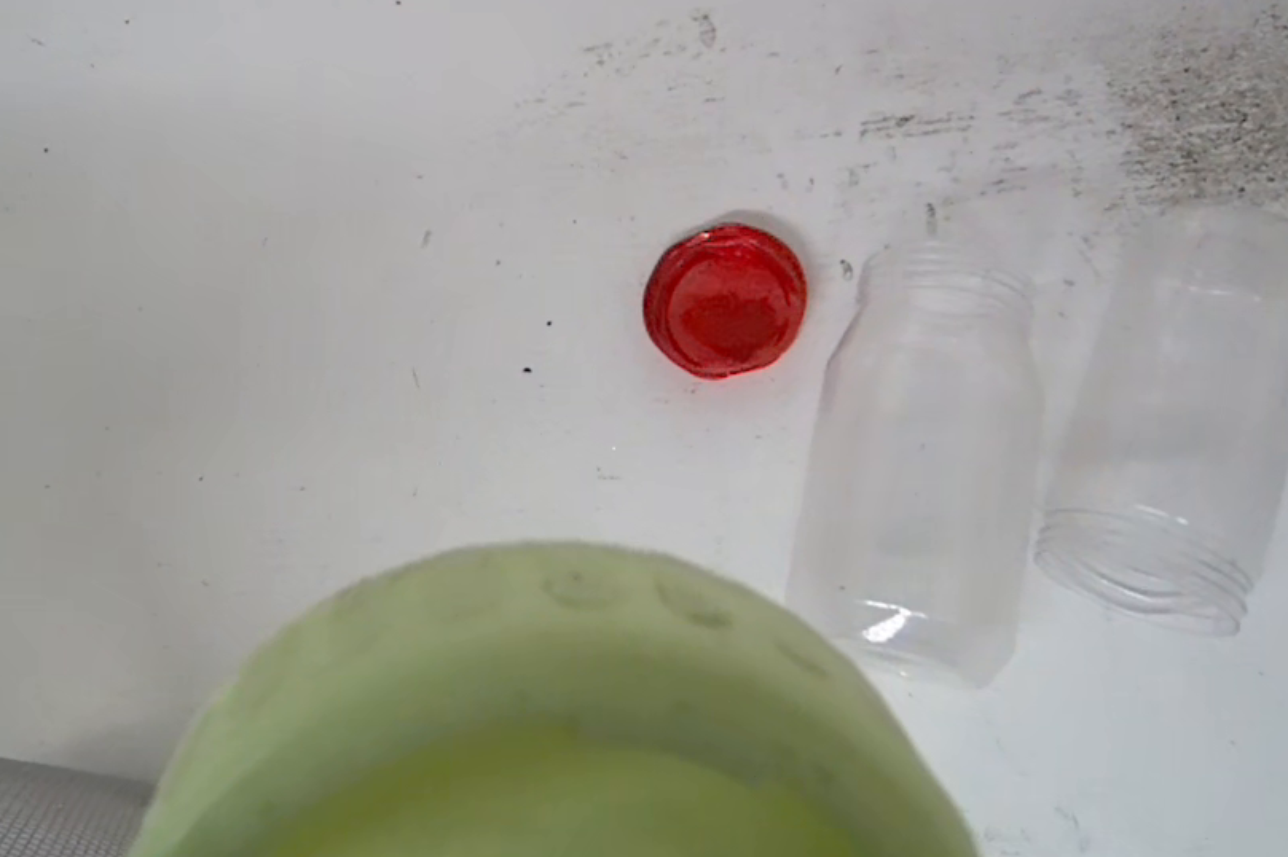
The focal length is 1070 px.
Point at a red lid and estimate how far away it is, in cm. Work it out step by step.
Location: (730, 306)
Edges: (643, 300), (807, 300)
Size in pixels = 807 - 643 = 164 px
True size: about 6.6 cm
Distance = focal length * true size / size in pixels = 1070 * 6.6 / 164 = 43.1 cm
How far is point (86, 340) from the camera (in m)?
0.511
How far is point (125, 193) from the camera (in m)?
0.536
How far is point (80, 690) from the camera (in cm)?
45.0
